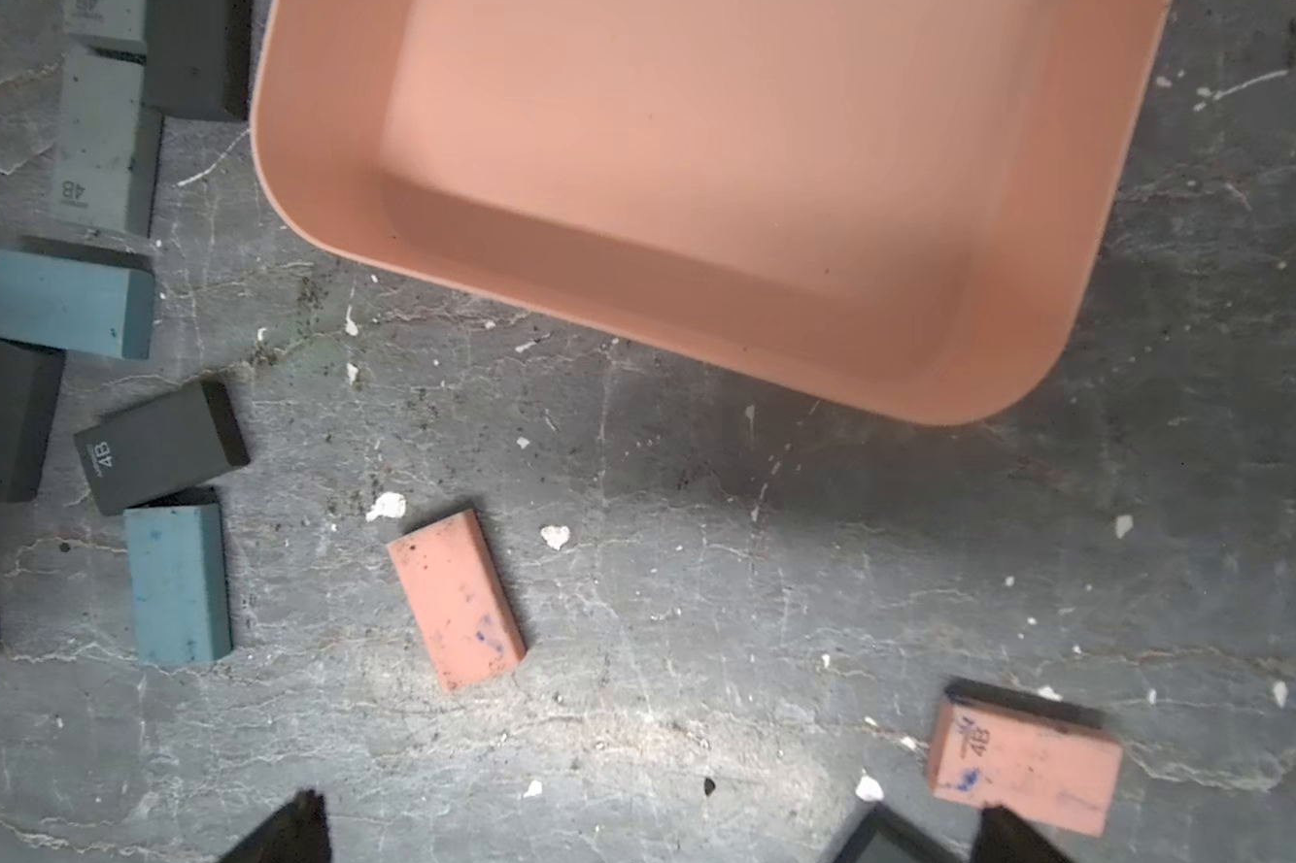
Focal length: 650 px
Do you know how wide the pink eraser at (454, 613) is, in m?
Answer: Close to 0.027 meters.
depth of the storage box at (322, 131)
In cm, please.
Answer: That's 16.4 centimeters.
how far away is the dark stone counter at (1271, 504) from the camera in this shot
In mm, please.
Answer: About 176 millimeters from the camera.
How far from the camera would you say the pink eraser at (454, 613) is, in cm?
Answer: 18.6 centimeters, roughly.
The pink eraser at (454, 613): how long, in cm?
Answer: Roughly 4.4 centimeters at its longest.
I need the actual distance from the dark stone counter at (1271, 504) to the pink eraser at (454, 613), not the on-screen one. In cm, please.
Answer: 22.5 centimeters or so.
